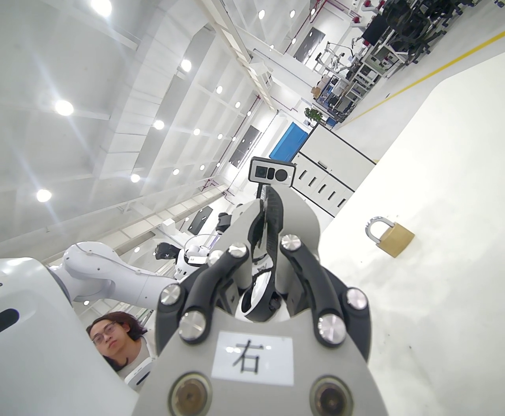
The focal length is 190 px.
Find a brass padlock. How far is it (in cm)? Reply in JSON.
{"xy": [397, 237], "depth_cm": 25.7}
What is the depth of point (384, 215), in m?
0.344
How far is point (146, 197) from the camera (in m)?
4.706
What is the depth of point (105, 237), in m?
4.086
